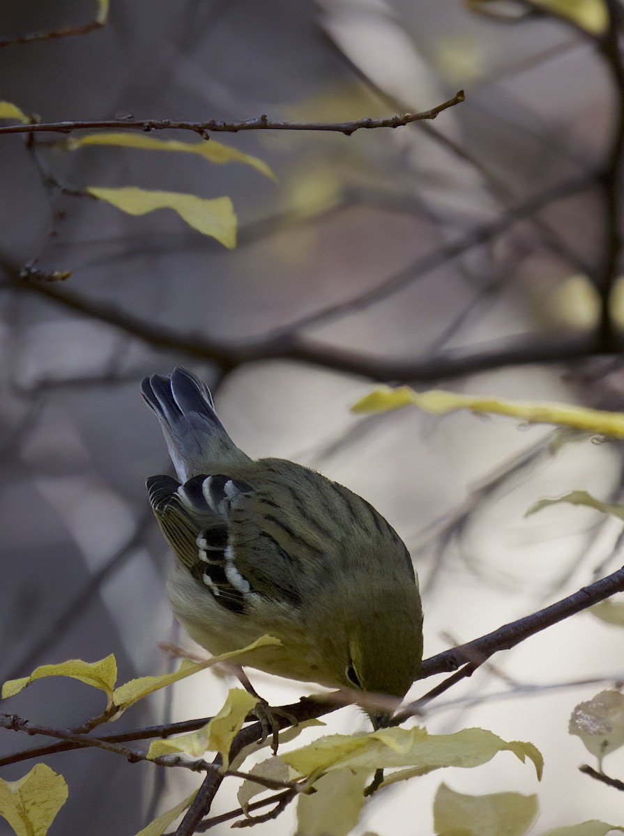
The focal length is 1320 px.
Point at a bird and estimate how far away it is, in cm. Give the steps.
Pixel: (279, 556)
Opposite edges: (141, 384), (407, 690)
Size in pixels = sqrt((407 - 141)**2 + (690 - 384)**2) = 405 px
Actual size ~ 10.5 cm
Depth = focal length * actual size / size in pixels = 1320 * 10.5 / 405 = 34.2 cm
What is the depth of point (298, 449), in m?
0.480
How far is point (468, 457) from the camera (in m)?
0.478
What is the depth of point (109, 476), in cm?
49.0
